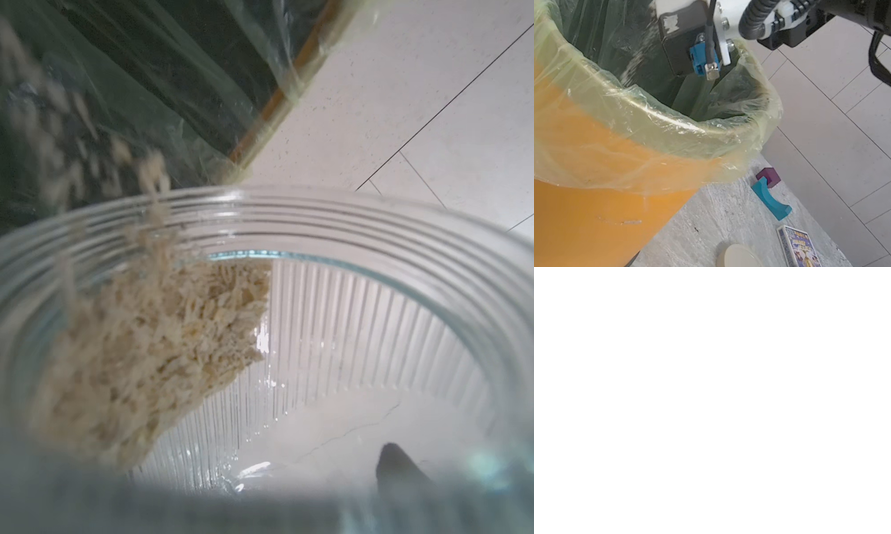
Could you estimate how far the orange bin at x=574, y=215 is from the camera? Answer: 0.244 m or so.
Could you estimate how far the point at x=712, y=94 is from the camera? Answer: 0.319 m or so.
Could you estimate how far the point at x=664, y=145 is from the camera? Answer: 0.198 m or so.
